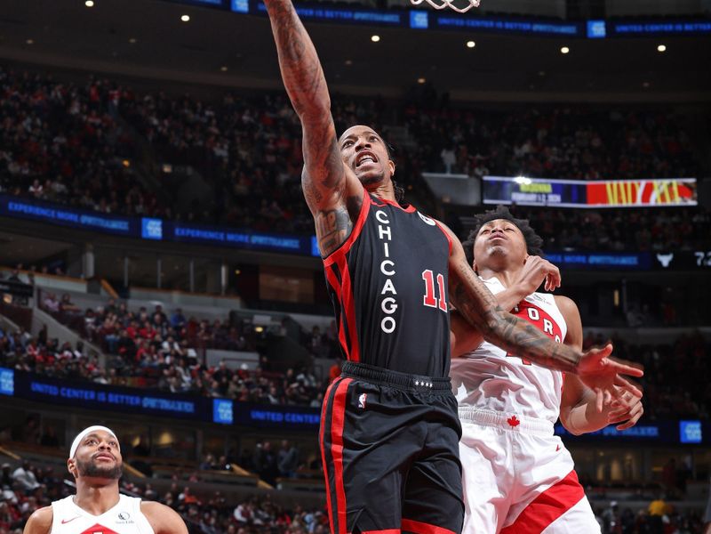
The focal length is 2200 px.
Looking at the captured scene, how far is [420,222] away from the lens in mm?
8937

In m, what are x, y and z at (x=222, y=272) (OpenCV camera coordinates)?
(-3.99, 0.17, 65.94)

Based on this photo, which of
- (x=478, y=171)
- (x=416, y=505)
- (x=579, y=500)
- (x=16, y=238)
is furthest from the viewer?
(x=478, y=171)

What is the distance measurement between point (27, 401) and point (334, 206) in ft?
139

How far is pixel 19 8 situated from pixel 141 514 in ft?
171

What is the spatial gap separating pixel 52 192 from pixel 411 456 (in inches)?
1999

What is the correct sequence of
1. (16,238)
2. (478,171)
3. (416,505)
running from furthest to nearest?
(478,171), (16,238), (416,505)

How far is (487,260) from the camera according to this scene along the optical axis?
472 inches

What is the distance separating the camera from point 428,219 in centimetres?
913

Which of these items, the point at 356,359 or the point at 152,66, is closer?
the point at 356,359

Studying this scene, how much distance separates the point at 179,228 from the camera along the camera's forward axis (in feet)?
201

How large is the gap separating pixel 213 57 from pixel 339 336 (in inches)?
2487

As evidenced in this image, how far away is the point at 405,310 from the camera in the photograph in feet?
26.9

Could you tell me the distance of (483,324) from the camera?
9.27 m

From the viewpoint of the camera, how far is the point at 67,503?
13555mm

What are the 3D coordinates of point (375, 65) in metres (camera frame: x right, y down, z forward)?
(0.67, -6.77, 73.87)

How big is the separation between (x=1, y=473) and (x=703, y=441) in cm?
2344

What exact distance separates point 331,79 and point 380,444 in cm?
6677

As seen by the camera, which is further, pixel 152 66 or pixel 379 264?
pixel 152 66

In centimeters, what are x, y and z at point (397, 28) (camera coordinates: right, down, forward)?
(131, -735, 6794)

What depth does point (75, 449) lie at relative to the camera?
13.8 metres

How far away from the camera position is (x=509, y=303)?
10.4 metres

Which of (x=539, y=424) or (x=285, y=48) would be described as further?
(x=539, y=424)
